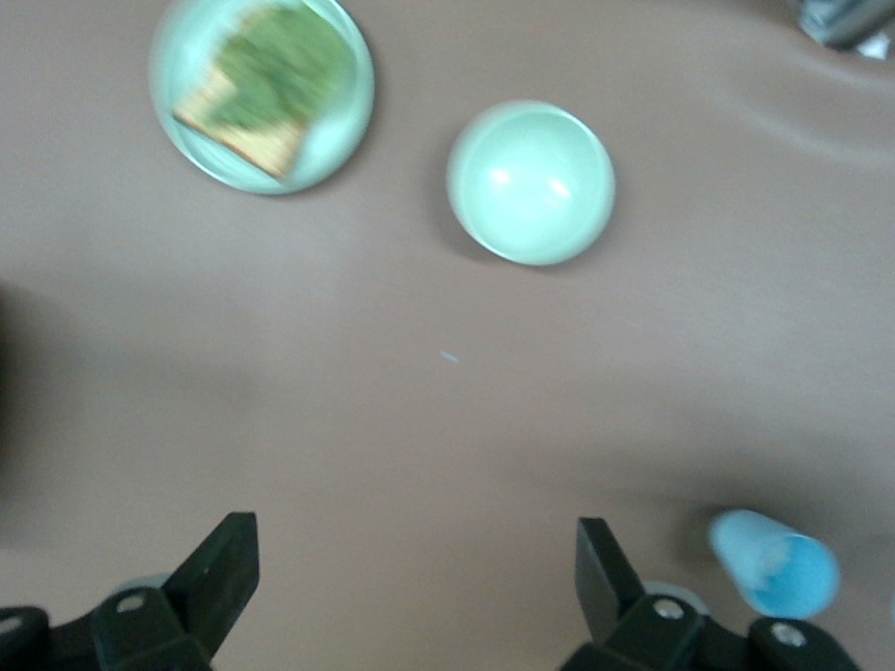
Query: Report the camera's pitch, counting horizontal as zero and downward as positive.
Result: 86 deg
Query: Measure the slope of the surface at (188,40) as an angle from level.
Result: 16 deg
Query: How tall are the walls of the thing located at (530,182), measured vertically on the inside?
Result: 32 mm
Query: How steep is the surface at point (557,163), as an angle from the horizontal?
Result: 25 deg
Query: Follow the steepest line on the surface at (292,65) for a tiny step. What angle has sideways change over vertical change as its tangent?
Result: 83 deg
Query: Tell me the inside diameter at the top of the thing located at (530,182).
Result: 132 mm
